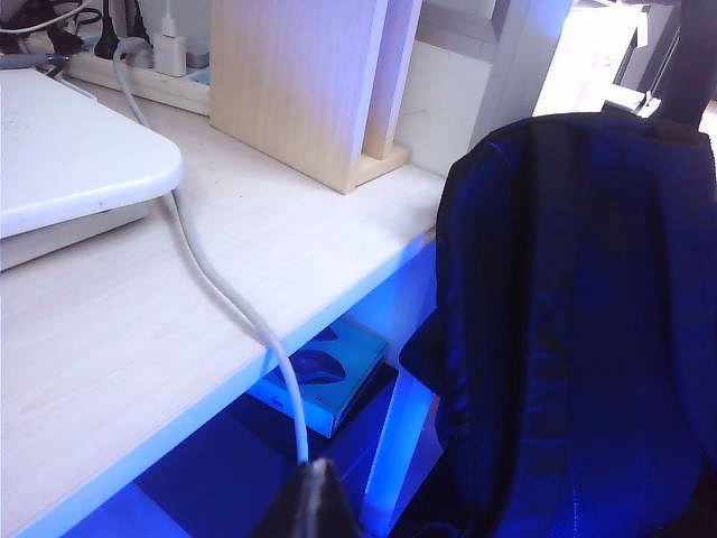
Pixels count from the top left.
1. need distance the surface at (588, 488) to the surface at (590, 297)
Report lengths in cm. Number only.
16.0
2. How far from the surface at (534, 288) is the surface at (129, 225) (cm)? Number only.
31.9
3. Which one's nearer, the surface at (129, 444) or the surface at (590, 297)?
surface at (129, 444)
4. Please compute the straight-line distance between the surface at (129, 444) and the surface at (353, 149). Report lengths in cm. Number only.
32.4
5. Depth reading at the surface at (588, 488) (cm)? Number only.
42.8
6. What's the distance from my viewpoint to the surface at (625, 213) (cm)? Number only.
43.1
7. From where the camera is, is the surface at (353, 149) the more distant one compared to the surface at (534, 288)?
Yes
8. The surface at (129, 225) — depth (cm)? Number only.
39.0
